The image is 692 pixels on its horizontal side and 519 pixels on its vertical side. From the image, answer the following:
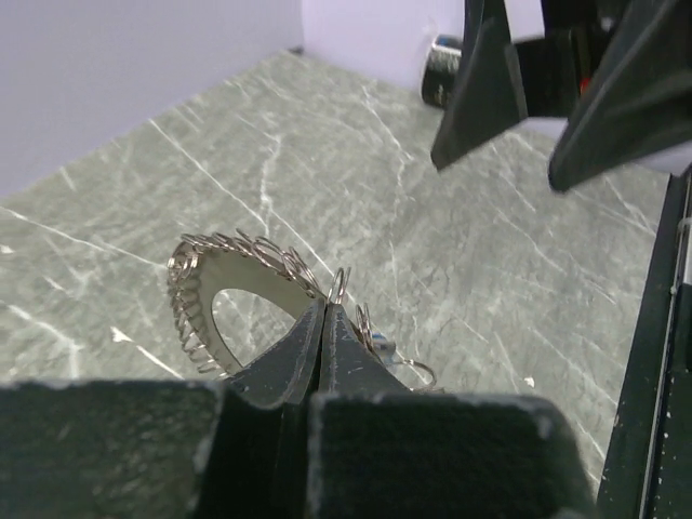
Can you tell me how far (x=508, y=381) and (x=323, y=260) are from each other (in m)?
0.223

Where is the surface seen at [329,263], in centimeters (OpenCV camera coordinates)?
(-1.7, 0.1, 46.9)

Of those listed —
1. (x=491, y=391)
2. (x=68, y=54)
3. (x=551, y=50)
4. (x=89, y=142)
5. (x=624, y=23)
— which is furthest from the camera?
(x=89, y=142)

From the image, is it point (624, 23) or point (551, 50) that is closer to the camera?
point (624, 23)

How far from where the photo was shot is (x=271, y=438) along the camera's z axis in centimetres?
4.7

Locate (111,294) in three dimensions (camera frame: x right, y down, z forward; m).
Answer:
(-0.239, 0.033, 0.432)

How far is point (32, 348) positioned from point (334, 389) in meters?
0.430

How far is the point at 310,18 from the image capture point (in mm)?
815

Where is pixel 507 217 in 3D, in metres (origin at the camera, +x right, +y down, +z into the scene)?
(0.203, -0.055, 0.525)

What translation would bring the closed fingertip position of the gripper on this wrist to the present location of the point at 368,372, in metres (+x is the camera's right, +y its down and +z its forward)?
(0.011, 0.005, -0.063)

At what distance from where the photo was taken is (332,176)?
57.0 cm

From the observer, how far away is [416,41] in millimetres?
723

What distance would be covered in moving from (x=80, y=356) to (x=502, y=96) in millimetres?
410

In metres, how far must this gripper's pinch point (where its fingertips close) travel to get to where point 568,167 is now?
0.118

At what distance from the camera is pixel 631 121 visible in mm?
177

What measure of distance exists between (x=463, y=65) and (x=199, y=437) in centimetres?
27.0

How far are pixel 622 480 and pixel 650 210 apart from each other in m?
0.366

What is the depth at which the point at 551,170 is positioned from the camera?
179 millimetres

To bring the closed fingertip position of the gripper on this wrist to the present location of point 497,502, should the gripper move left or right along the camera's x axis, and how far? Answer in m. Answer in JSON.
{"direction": "right", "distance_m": 0.016}

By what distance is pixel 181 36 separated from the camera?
636 mm

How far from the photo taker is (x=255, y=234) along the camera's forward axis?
1.627 feet

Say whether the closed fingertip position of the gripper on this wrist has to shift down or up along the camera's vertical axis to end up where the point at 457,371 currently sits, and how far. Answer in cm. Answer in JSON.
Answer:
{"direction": "down", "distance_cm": 8.2}

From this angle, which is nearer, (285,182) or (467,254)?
(467,254)

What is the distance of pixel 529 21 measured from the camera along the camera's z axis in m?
0.614

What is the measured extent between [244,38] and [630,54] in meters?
0.717

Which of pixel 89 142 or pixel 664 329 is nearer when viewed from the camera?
pixel 664 329

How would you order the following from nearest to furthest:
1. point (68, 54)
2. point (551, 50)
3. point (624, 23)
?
1. point (624, 23)
2. point (551, 50)
3. point (68, 54)
